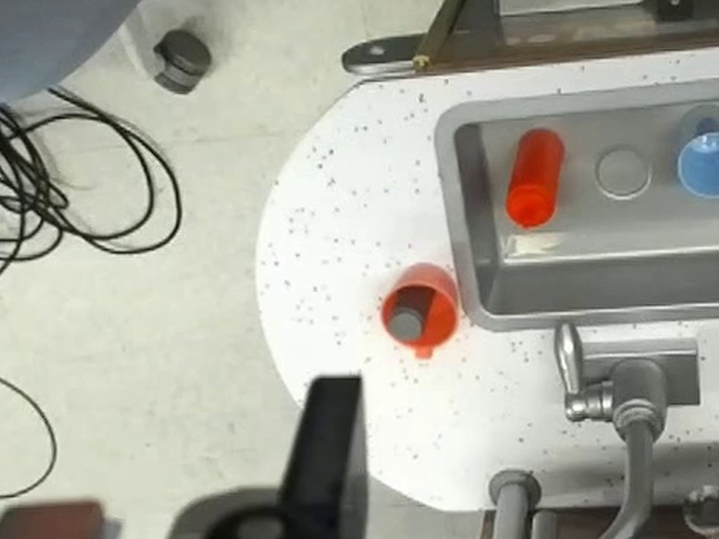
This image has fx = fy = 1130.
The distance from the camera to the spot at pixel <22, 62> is 0.99 m.
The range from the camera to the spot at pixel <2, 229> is 1.67 m.
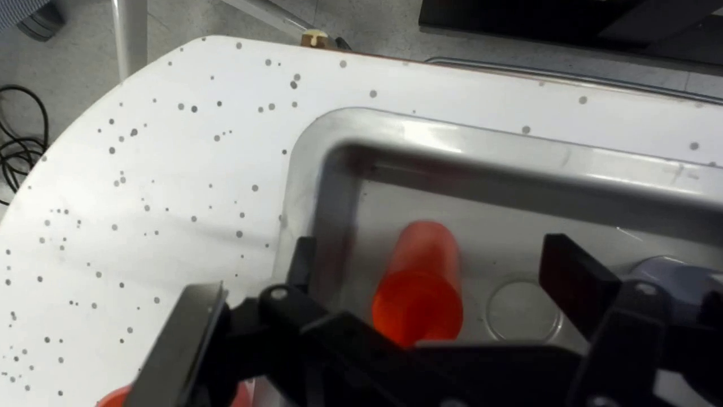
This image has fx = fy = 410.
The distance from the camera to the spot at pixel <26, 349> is 0.22 m.
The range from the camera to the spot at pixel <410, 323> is 0.15 m.
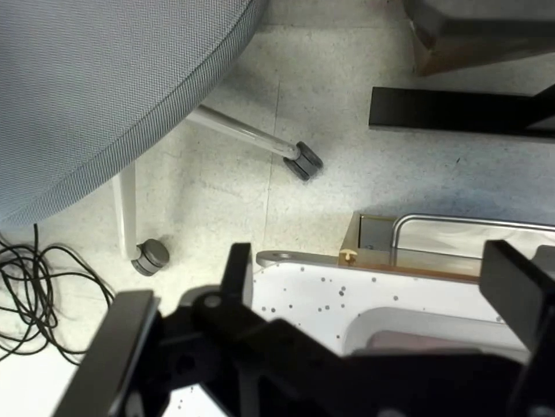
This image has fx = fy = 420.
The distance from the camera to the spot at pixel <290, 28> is 0.83 m.
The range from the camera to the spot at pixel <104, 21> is 0.43 m.
